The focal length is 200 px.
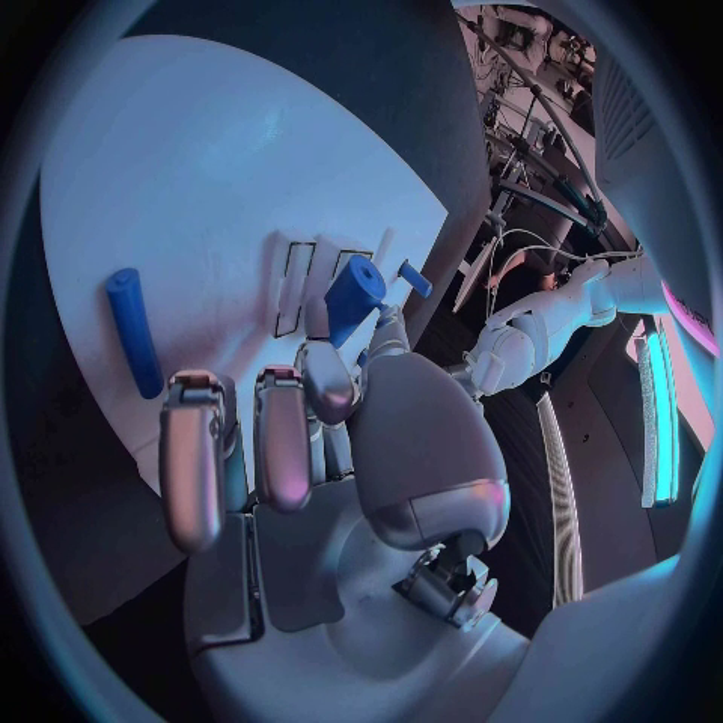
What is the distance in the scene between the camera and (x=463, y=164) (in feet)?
0.73

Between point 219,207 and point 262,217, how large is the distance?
0.080 feet

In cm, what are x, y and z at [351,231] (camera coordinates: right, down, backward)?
(-0.3, -8.1, -14.5)

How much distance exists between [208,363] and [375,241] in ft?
0.52

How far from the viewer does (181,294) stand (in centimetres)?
7.5

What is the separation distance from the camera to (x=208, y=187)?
0.06 meters

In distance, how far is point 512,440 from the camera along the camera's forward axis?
61.22 inches

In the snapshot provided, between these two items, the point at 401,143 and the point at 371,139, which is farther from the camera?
the point at 401,143

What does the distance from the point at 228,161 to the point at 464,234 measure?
1.746 feet

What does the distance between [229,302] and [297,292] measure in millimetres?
43

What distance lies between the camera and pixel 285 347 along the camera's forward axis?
163 millimetres

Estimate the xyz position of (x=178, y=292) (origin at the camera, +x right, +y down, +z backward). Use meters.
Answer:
(-0.086, -0.026, -0.073)

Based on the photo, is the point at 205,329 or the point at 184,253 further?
the point at 205,329

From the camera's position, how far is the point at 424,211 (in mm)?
214

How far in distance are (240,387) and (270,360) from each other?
0.03m

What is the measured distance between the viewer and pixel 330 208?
119 mm

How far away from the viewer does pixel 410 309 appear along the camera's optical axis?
0.42 meters

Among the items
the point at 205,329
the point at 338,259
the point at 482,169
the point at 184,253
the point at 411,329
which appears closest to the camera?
the point at 184,253

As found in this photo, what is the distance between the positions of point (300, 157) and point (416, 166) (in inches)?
5.16

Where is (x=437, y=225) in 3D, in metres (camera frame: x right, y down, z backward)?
(0.123, -0.165, -0.266)

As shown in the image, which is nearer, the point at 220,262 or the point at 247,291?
the point at 220,262

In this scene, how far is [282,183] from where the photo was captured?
0.09 metres

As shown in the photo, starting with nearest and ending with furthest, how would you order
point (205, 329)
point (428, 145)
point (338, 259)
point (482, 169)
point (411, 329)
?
1. point (205, 329)
2. point (338, 259)
3. point (428, 145)
4. point (482, 169)
5. point (411, 329)
